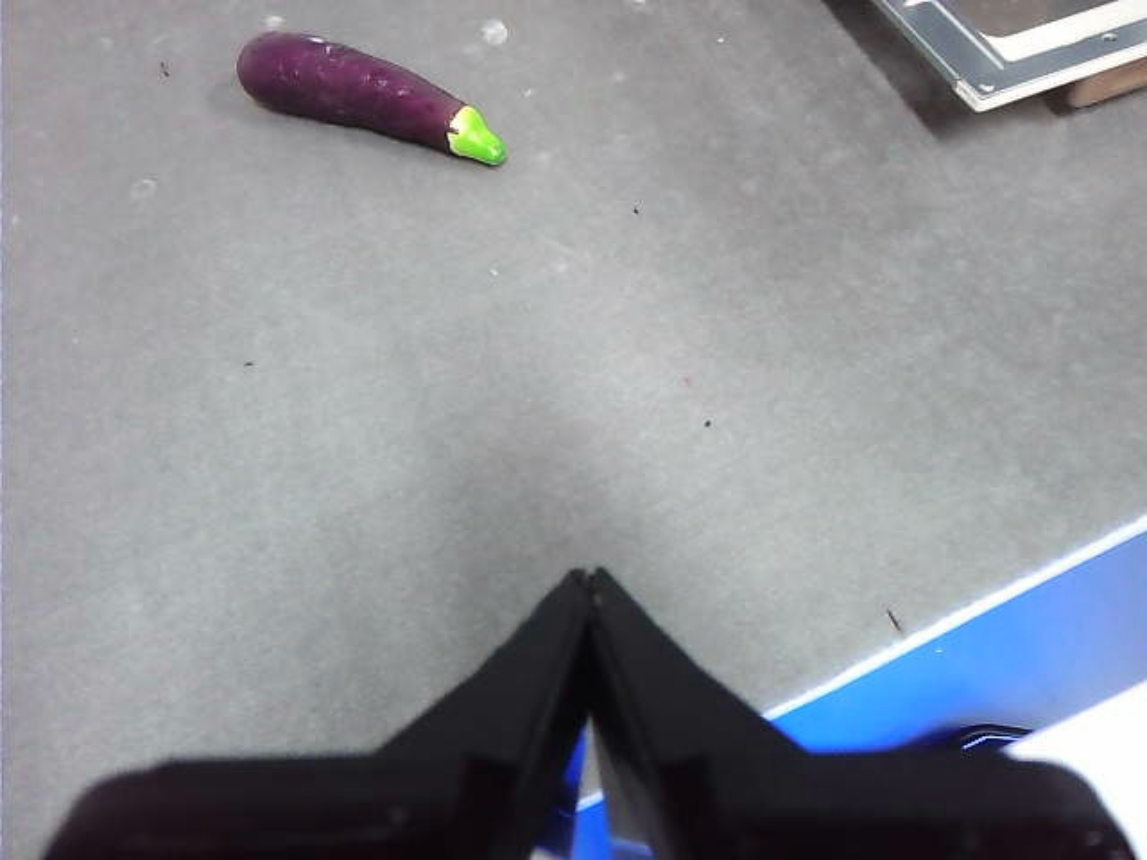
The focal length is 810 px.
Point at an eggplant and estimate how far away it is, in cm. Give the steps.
Location: (368, 92)
Endpoints: (366, 129), (384, 60)
Span in pixels = sqrt((384 - 366)**2 + (129 - 60)**2) = 71 px
Actual span ~ 3.8 cm
Depth = focal length * actual span / span in pixels = 810 * 3.8 / 71 = 43.4 cm
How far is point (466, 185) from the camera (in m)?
0.453
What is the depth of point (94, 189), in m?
0.472
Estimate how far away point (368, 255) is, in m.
0.436
